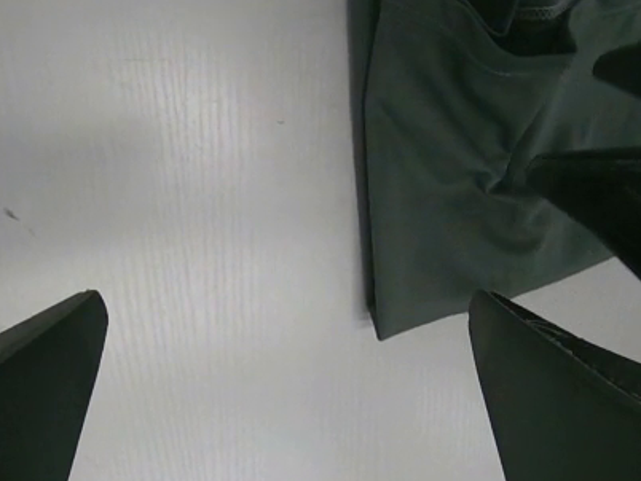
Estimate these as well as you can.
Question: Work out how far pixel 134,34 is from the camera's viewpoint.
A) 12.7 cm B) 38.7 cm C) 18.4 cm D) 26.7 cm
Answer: D

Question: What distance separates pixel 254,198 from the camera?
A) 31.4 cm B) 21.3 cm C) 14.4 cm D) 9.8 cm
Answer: A

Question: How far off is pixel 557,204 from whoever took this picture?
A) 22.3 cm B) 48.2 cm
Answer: A

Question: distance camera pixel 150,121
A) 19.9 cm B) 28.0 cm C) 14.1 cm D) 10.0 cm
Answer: B

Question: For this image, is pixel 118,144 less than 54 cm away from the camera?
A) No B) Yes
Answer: B

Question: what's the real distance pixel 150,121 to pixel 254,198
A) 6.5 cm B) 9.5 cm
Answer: A

